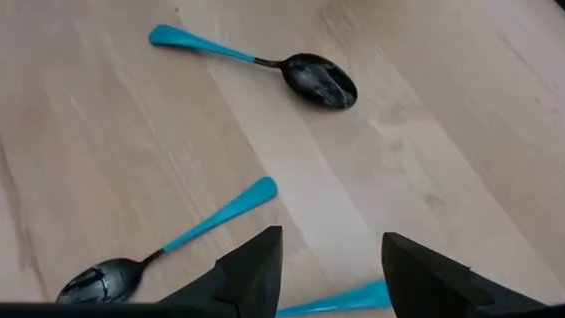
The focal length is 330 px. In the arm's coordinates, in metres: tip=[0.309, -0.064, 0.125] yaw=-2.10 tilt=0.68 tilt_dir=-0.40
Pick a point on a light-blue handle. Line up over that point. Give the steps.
Light-blue handle: pixel (261, 191)
Going straight down, the gripper lands at: (339, 263)
Gap right in the picture ≈ -0.058 m
Gap up in the picture ≈ 0.054 m
Picture right, in the arm's axes = (cos(yaw), sin(yaw)) = (cos(-2.10), sin(-2.10)) = (-0.505, -0.863)
Picture up, in the arm's axes = (-sin(yaw), cos(yaw)) = (0.863, -0.505)
Move = gap right × picture right + gap up × picture up = -0.058 × (-0.505, -0.863) + 0.054 × (0.863, -0.505) = (0.076, 0.023) m
Target = tip + move = (0.309, -0.064) + (0.076, 0.023) = (0.385, -0.041) m
Length of the move = √(0.076² + 0.023²) = 0.079 m
Lined up before moving (within 0.02 m)? 0.079 ≥ 0.02, so no
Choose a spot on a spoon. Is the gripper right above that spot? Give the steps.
Spoon: pixel (317, 79)
Going straight down, the gripper lands at: (339, 263)
Gap right in the picture ≈ -0.013 m
Gap up in the picture ≈ 0.145 m
Picture right, in the arm's axes = (cos(yaw), sin(yaw)) = (cos(-2.10), sin(-2.10)) = (-0.505, -0.863)
Picture up, in the arm's axes = (-sin(yaw), cos(yaw)) = (0.863, -0.505)
Move = gap right × picture right + gap up × picture up = -0.013 × (-0.505, -0.863) + 0.145 × (0.863, -0.505) = (0.132, -0.062) m
Target = tip + move = (0.309, -0.064) + (0.132, -0.062) = (0.441, -0.126) m
Length of the move = √(0.132² + (-0.062)²) = 0.146 m
Lined up (within 0.02 m)? 0.146 ≥ 0.02, so no
